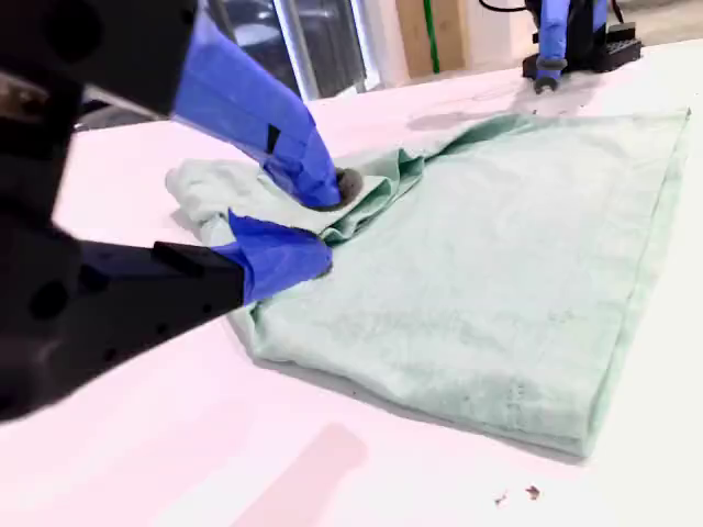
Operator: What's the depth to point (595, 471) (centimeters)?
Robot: About 11.5 centimeters.
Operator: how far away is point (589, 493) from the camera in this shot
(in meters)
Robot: About 0.111 meters.
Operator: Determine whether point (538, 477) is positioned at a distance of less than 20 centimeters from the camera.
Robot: Yes.
